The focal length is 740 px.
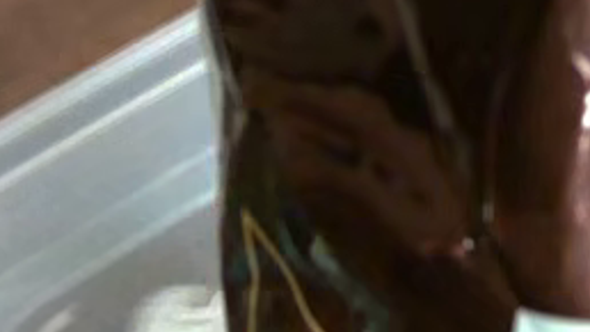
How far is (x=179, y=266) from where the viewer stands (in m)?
0.288

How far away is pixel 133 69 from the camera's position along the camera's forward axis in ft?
0.792

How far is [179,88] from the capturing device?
0.249 m

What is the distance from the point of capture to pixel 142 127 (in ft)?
0.837

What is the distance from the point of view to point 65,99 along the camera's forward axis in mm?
242

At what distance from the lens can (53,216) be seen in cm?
27.4

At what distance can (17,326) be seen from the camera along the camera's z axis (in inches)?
11.31

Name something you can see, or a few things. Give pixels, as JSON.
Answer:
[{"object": "shiny brown wrapper", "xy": [563, 122]}]
